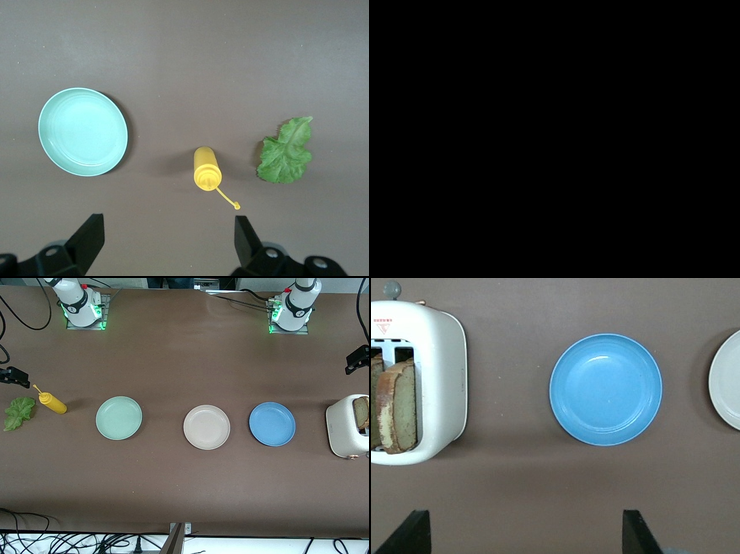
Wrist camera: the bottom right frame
How much is the width of the blue plate at column 606, row 388? In inches, please. Answer in a sentence.
The width of the blue plate at column 606, row 388 is 7.9 in.
The blue plate at column 606, row 388 or the white toaster at column 439, row 381: which one is nearer the camera? Answer in a sentence.
The blue plate at column 606, row 388 and the white toaster at column 439, row 381 differ in depth, and the closer of them is the white toaster.
